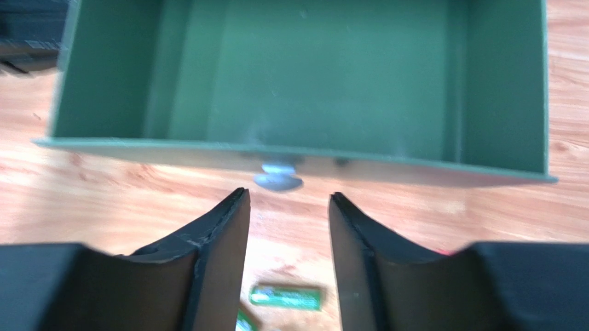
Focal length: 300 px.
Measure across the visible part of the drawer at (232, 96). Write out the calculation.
Actual size ≈ 18.9 cm
Opposite edges: (56, 96), (548, 96)
Size in the image = 548 - 56 = 492 px
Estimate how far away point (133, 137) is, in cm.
16.7
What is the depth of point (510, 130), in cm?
11.9
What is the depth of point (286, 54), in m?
0.17
